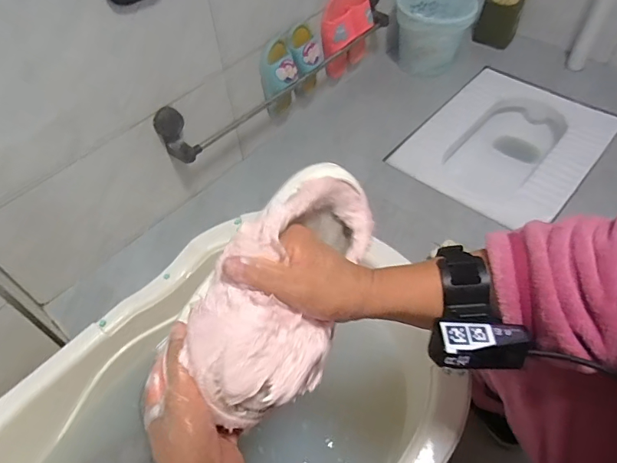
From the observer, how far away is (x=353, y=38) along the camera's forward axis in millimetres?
1210

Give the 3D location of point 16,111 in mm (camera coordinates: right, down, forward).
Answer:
(-474, -195, 721)

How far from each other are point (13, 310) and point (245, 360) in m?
0.521

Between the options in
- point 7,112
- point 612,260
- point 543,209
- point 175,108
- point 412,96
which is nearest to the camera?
point 612,260

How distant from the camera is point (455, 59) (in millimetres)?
1412

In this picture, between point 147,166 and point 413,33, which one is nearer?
point 147,166

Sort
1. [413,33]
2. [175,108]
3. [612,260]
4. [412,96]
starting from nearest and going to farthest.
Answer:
1. [612,260]
2. [175,108]
3. [413,33]
4. [412,96]

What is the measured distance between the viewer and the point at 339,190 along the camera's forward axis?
413mm

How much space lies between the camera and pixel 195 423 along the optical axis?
12.80 inches

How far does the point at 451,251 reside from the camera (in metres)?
0.375

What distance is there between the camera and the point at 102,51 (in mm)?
757

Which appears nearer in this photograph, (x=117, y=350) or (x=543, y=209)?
(x=117, y=350)

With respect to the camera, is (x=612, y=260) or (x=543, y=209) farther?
(x=543, y=209)

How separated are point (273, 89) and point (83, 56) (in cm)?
45.5

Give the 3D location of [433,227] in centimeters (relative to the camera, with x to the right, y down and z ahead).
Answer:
(31.3, -1.1, 111.8)

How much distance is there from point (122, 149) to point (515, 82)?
116.6 cm

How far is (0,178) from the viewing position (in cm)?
74.8

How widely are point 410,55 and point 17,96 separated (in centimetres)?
103.1

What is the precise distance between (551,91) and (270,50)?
34.67 inches

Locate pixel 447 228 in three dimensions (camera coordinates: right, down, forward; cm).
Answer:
(34.7, -0.9, 111.4)

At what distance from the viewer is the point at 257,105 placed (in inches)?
42.00

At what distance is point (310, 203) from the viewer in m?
0.379

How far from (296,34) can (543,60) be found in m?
0.849
